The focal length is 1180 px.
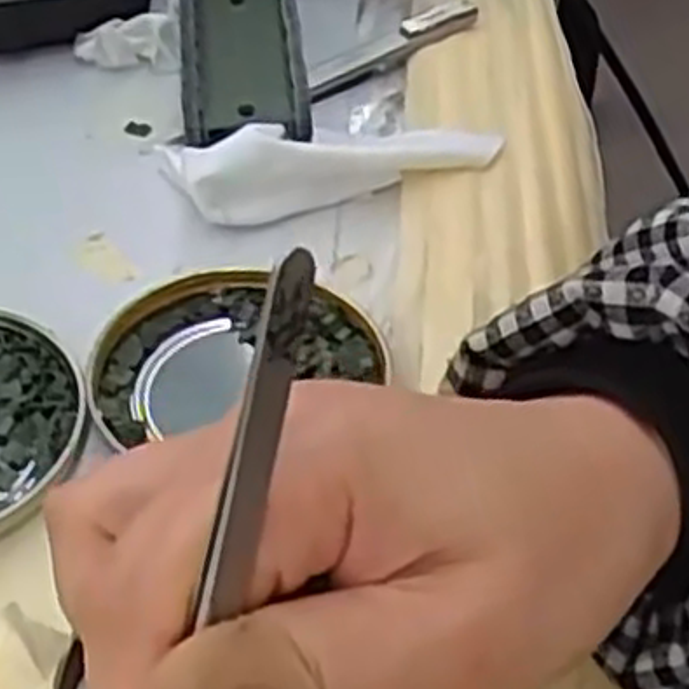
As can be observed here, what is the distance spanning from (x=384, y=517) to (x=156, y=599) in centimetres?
4.1

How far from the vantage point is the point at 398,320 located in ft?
1.119

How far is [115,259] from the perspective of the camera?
36.0 centimetres

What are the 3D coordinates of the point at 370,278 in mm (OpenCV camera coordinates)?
(8, -20, 355)

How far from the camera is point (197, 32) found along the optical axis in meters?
0.416

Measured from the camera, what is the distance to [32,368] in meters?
0.317

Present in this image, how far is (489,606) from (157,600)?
0.057 m

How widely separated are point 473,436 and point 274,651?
0.185ft

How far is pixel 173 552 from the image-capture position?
0.653 ft

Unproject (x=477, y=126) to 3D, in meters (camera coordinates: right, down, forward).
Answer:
(0.045, -0.075, 0.402)

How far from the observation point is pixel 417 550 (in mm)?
209

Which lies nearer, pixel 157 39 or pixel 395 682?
pixel 395 682

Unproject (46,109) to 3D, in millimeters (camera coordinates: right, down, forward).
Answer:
(-107, -84, 413)

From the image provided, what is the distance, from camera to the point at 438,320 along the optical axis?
339mm

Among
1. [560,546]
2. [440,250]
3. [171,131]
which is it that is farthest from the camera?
[171,131]

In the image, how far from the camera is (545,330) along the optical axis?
270mm

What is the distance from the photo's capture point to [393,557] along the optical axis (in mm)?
210

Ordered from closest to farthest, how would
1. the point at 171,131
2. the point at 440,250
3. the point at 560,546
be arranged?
the point at 560,546
the point at 440,250
the point at 171,131

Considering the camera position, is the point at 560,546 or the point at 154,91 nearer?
the point at 560,546

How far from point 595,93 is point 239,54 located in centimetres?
20.8

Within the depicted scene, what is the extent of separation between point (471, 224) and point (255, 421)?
0.631 feet

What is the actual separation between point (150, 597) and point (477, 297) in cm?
17.1
